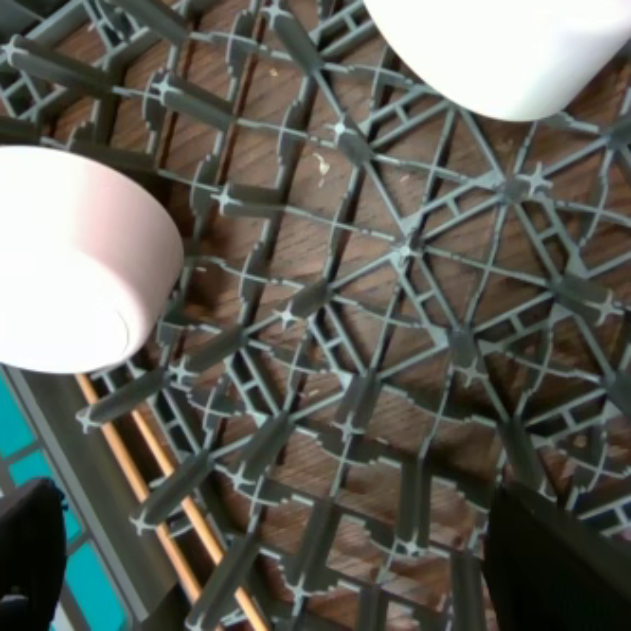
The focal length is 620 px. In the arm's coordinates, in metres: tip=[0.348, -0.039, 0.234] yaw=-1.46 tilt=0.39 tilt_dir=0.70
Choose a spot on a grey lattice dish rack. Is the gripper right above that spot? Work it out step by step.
Grey lattice dish rack: pixel (457, 311)
Where the gripper would land: (376, 310)
Gap right in the picture ≈ 0.041 m
Gap up in the picture ≈ 0.000 m
Picture right, in the arm's axes = (cos(yaw), sin(yaw)) = (cos(-1.46), sin(-1.46)) = (0.111, -0.994)
Picture up, in the arm's axes = (-sin(yaw), cos(yaw)) = (0.994, 0.111)
Move = gap right × picture right + gap up × picture up = 0.041 × (0.111, -0.994) + 0.000 × (0.994, 0.111) = (0.005, -0.041) m
Target = tip + move = (0.348, -0.039) + (0.005, -0.041) = (0.353, -0.080) m
Distance to move = √(0.005² + (-0.041)²) = 0.041 m
Lined up (within 0.02 m)? 0.041 ≥ 0.02, so no
